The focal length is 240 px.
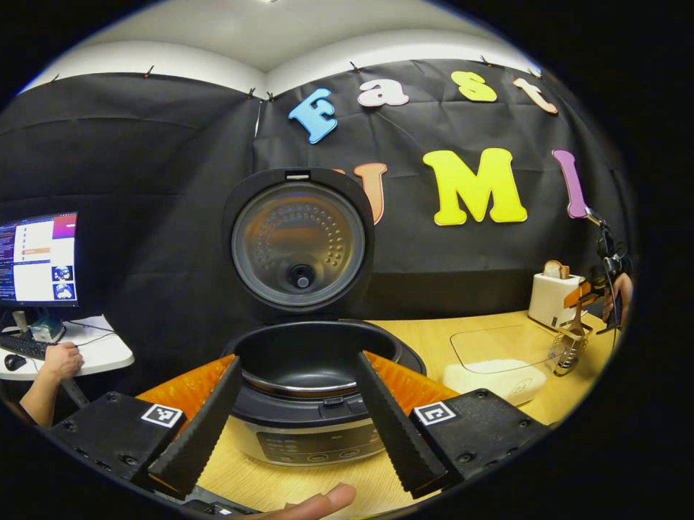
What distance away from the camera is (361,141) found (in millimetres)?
721

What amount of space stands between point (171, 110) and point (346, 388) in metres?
1.150

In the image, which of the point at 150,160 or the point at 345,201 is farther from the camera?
the point at 150,160

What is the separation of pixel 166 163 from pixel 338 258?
811 mm

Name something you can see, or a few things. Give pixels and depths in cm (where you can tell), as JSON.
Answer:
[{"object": "holder", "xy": [566, 348]}, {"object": "open cooker", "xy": [315, 393], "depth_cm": 14.0}]

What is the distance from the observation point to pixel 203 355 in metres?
0.686

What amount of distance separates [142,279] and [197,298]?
227 mm

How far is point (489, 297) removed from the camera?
61.6cm

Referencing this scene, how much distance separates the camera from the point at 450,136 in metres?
0.598

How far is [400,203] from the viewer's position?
2.232 ft

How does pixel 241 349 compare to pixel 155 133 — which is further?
pixel 155 133

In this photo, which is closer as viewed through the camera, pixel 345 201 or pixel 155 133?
pixel 345 201

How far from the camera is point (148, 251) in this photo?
576 mm

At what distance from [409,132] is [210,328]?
3.523ft

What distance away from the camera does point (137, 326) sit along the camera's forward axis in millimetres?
526

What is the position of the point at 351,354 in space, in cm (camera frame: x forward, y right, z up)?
(29.3, 1.1, -14.8)

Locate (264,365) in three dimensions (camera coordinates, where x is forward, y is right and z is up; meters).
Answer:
(0.262, -0.103, -0.162)

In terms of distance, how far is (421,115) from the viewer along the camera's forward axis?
0.625 m
